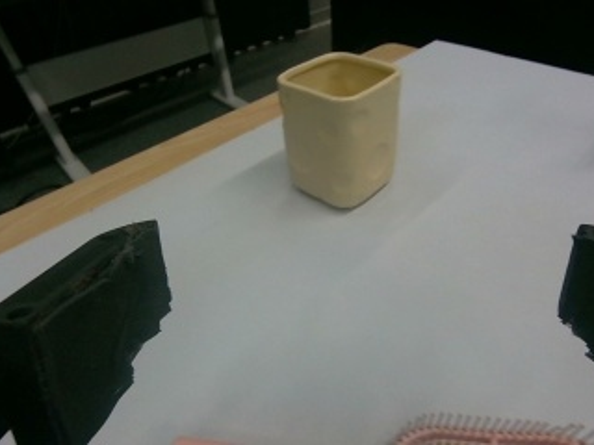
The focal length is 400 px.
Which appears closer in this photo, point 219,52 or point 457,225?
point 457,225

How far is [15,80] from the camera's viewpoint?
1.442m

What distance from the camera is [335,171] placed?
334mm

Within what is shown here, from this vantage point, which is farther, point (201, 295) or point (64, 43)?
point (64, 43)

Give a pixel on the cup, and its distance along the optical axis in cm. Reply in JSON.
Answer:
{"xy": [342, 127], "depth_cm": 30.2}

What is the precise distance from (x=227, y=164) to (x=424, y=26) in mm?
946

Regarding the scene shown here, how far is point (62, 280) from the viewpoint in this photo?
65 mm

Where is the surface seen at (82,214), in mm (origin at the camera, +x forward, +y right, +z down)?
(421, -217, -8)

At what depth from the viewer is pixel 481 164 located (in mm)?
398

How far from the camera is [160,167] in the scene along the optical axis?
46.7 centimetres

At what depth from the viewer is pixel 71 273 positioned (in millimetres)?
68

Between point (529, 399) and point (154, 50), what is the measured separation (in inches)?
71.25

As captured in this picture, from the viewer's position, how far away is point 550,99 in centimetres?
49.0

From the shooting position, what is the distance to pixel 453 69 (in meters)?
0.579

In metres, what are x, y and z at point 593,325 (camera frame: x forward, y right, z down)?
(0.077, 0.060, 0.021)

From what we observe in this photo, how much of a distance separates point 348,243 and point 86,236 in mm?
231

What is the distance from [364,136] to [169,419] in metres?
0.235

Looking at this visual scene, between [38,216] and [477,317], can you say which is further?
[38,216]
